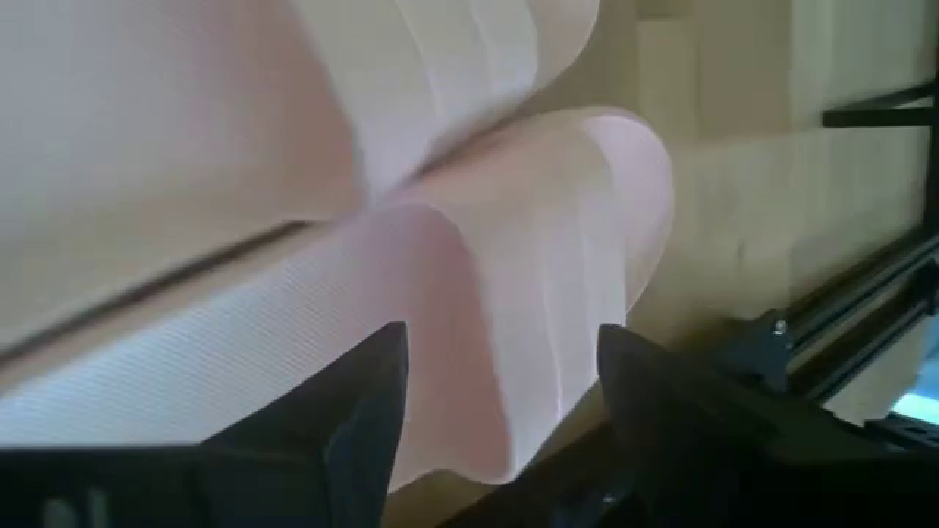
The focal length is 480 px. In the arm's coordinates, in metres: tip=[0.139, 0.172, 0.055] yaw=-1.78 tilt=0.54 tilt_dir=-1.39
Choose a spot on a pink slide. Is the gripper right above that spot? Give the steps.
Pink slide: at (503, 254)
Going straight down, the gripper lands at: (471, 321)
Gap right in the image ≈ 0.008 m
Gap up in the image ≈ 0.017 m
Image right, in the arm's axes = (cos(yaw), sin(yaw)) = (cos(-1.78), sin(-1.78)) = (-0.208, -0.978)
Image up, in the arm's axes = (-sin(yaw), cos(yaw)) = (0.978, -0.208)
Move = gap right × image right + gap up × image up = 0.008 × (-0.208, -0.978) + 0.017 × (0.978, -0.208) = (0.015, -0.011) m
New position = tip + move = (0.139, 0.172) + (0.015, -0.011) = (0.154, 0.161) m
Length of the move = √(0.015² + (-0.011)²) = 0.019 m
Lined up (within 0.02 m)? 0.019 < 0.02, so yes
